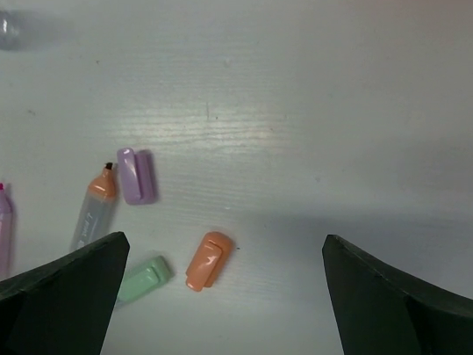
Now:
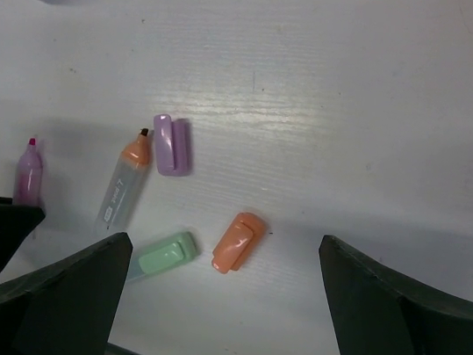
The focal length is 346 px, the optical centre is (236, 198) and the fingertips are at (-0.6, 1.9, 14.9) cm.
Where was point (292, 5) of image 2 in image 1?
[236, 41]
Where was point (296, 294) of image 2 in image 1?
[269, 303]
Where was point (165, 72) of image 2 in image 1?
[123, 108]
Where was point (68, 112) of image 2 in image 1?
[32, 154]
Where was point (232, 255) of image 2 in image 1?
[204, 273]
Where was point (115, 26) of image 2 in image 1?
[70, 68]
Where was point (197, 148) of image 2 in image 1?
[161, 176]
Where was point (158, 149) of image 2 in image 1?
[124, 181]
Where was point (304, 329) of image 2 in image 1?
[281, 335]
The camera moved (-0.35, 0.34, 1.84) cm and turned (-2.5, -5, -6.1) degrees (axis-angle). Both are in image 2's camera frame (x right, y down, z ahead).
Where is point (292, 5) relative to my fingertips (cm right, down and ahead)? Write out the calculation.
In image 1: (236, 41)
Lens distortion: small
With the camera's turn undone = (236, 41) rotated by (2.5, 5, 6.1) degrees = (285, 24)
Shift in y = 24 - 5 = 19 px
Pixels from centre = 24 - 198 = -174 px
Depth = (focal length * move down - pixels from centre * move ahead) / shift = (346 * 0.34 - (-174) * 1.84) / 19 = (117.64 - (-320.16)) / 19 = 437.8 / 19 = 23.0 cm
Right of the camera = (x - centre x) * depth / focal length = (292 - 236) * 23.0 / 346 = 3.7 cm
Down from the camera = (y - centre y) * depth / focal length = (5 - 198) * 23.0 / 346 = -12.8 cm
From the fingertips = (right, down, depth) - fingertips = (3.7, -12.8, 23.0) - (-0.6, 1.9, 14.9) = (4.3, -14.7, 8.1) cm
Is that point where the fingertips would close? no
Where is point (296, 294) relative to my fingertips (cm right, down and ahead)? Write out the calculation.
In image 1: (269, 303)
Lens distortion: small
With the camera's turn undone = (269, 303) rotated by (2.5, 5, 6.1) degrees = (289, 292)
Shift in x = 289 - 296 = -7 px, too small to triangulate
Depth by eye: about 25.1 cm
Right of the camera = (x - centre x) * depth / focal length = (296 - 236) * 25.1 / 346 = 4.4 cm
Down from the camera = (y - centre y) * depth / focal length = (294 - 198) * 25.1 / 346 = 7.0 cm
From the fingertips = (right, down, depth) - fingertips = (4.4, 7.0, 25.1) - (-0.6, 1.9, 14.9) = (5.0, 5.1, 10.2) cm
Is that point where the fingertips would close? no
